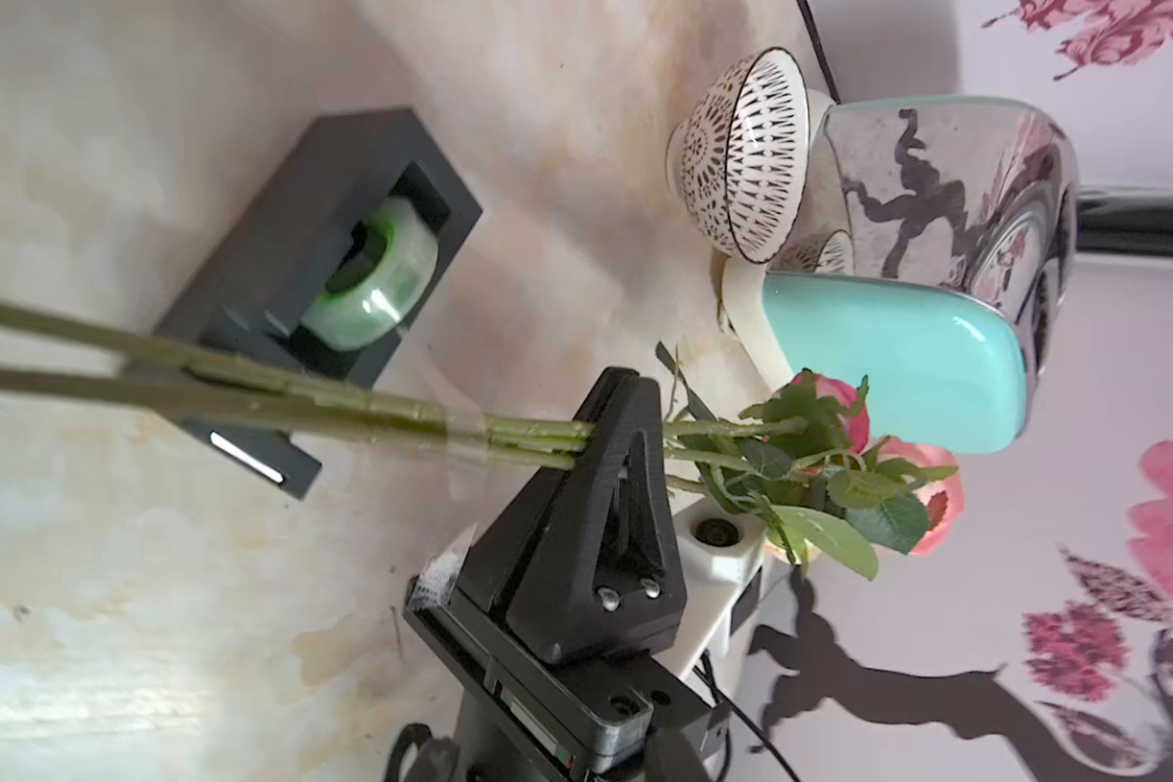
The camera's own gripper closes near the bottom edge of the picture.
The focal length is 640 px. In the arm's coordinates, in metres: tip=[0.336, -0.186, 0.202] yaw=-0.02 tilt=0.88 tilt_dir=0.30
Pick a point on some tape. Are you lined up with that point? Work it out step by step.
Tape: at (371, 294)
Where the gripper would land if it went straight down: (124, 489)
Offset right in the image ≈ 0.054 m
Offset up in the image ≈ 0.060 m
Image right, in the arm's axes = (cos(yaw), sin(yaw)) = (cos(-0.02), sin(-0.02)) = (1.000, -0.020)
Image up, in the arm's axes = (-sin(yaw), cos(yaw)) = (0.020, 1.000)
Move = offset right * image right + offset up * image up = 0.054 * (1.000, -0.020) + 0.060 * (0.020, 1.000) = (0.055, 0.059) m
Goal = tip + move = (0.336, -0.186) + (0.055, 0.059) = (0.391, -0.127) m
Distance to move = sqrt(0.055^2 + 0.059^2) = 0.081 m
Lined up (within 0.02 m)? 0.081 >= 0.02, so no
